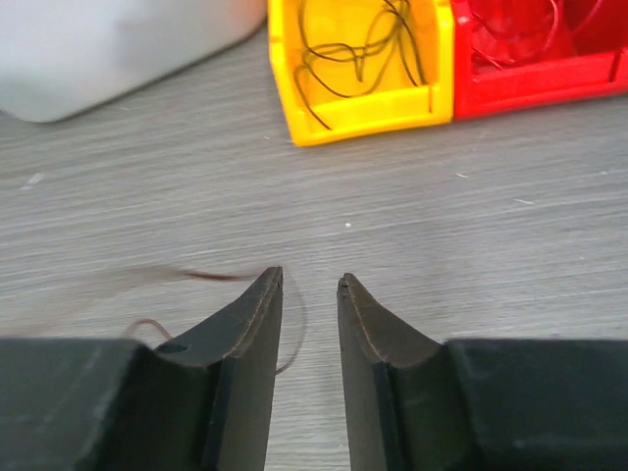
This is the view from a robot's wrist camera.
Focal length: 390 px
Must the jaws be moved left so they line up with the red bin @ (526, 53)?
no

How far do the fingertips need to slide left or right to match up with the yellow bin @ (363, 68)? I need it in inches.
1.7 inches to the right

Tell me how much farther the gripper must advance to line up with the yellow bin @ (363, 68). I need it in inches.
9.5 inches

